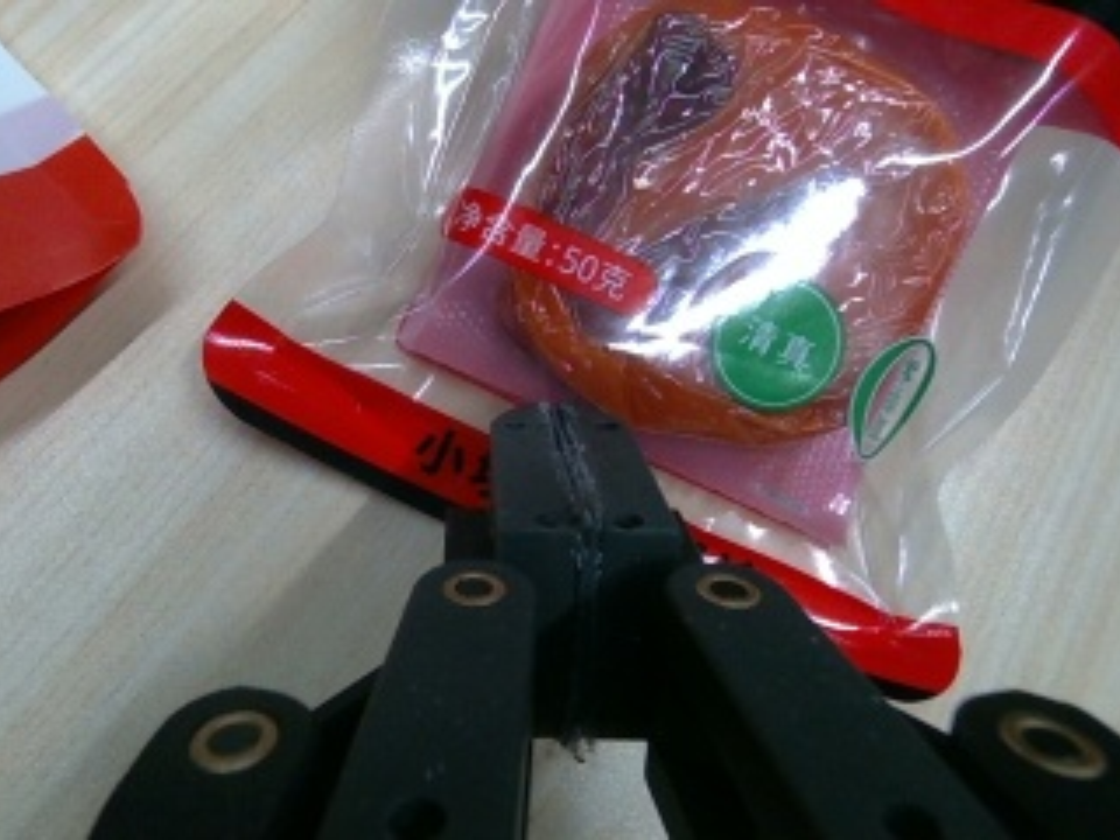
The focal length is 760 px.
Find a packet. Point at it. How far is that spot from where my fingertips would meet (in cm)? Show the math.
Where the fingertips would meet: at (551, 470), depth ~ 11.4 cm
Packet: at (736, 218), depth ~ 10.2 cm
Ahead = object depth - fingertip depth = 10.2 - 11.4 = -1.2 cm
Right of the fingertips ~ 2.4 cm
Down from the fingertips ~ -3.5 cm
Distance = sqrt(ahead**2 + right**2 + down**2) = sqrt((-1.2)**2 + 2.4**2 + (-3.5)**2) = 4.4 cm
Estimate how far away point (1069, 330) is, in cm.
13.7
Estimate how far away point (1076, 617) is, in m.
0.121
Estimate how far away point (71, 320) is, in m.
0.112
